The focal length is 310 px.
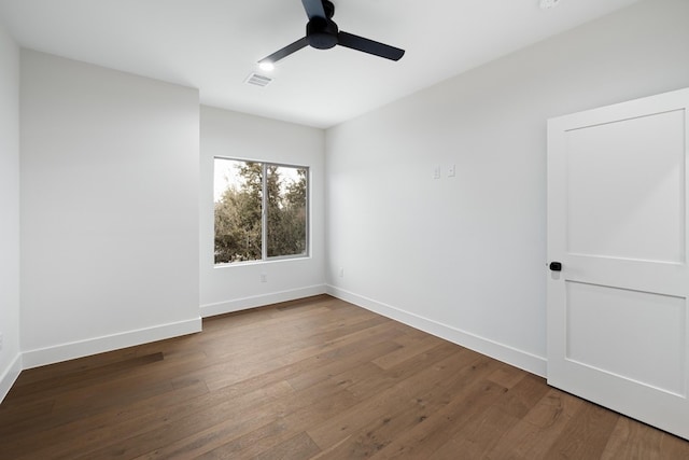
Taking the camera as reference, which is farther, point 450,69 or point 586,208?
point 450,69

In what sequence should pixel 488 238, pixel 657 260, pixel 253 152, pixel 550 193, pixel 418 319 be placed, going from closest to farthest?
1. pixel 657 260
2. pixel 550 193
3. pixel 488 238
4. pixel 418 319
5. pixel 253 152

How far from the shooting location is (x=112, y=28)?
2309 mm

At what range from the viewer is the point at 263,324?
363cm

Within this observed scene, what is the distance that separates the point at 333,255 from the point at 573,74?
3.58 m

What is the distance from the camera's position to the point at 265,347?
303 centimetres

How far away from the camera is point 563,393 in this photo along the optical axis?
7.34 feet

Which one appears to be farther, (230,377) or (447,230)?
(447,230)

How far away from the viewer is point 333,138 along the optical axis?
4816mm

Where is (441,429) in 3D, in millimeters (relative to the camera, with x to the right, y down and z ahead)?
(600, 1226, 1885)

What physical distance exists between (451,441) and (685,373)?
4.66 ft

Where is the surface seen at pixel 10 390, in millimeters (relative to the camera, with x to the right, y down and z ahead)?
(-2493, 1196, 2283)

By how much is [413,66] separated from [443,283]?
7.14ft

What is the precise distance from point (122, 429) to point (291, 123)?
3.96 metres

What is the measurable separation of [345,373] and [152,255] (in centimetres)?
228

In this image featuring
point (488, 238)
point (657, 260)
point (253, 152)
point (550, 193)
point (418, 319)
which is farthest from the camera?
point (253, 152)

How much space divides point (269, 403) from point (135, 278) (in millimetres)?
1978

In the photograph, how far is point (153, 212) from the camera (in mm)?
3172

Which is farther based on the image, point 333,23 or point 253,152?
point 253,152

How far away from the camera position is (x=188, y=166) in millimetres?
3361

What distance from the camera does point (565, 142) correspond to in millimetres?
2225

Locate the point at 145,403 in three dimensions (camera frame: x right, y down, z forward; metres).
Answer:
(-1.38, 1.21, 2.13)

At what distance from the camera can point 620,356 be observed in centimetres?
203
